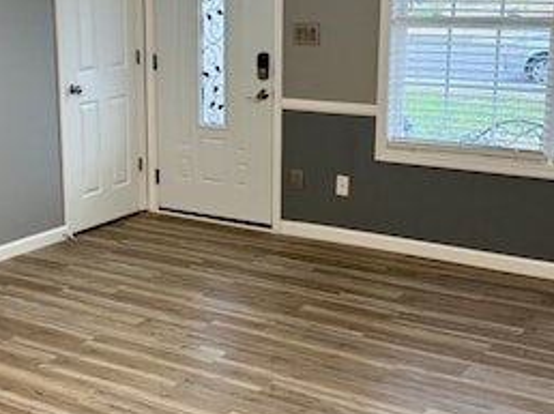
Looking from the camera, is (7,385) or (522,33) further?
(522,33)

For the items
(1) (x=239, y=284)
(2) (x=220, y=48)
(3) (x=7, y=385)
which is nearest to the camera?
(3) (x=7, y=385)

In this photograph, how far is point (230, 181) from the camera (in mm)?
5877

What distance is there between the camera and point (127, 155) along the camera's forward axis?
236 inches

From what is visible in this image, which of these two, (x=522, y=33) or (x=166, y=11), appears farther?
(x=166, y=11)

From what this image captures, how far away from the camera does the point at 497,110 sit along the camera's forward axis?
5.01 metres

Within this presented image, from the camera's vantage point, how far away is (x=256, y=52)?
18.3 ft

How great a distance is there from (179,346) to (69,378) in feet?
1.81

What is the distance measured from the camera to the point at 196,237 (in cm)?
569

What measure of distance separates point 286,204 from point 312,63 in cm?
91

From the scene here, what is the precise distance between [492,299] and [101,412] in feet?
7.28

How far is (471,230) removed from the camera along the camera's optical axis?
5.21 metres

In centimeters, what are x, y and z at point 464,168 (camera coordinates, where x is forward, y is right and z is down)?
(514, 103, -22)

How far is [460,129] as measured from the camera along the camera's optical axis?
5139 mm

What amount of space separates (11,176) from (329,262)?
1909 millimetres

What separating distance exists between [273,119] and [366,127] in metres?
0.61

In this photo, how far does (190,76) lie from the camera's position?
230 inches

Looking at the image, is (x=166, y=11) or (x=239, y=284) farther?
(x=166, y=11)

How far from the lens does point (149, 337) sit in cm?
410

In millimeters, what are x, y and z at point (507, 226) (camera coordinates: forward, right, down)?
(5103, 1254, 103)

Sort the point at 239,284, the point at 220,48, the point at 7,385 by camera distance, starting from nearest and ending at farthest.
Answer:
the point at 7,385, the point at 239,284, the point at 220,48

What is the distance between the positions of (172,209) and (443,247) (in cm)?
189

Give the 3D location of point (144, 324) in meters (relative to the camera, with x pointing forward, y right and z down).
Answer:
(4.25, -0.63, 0.56)
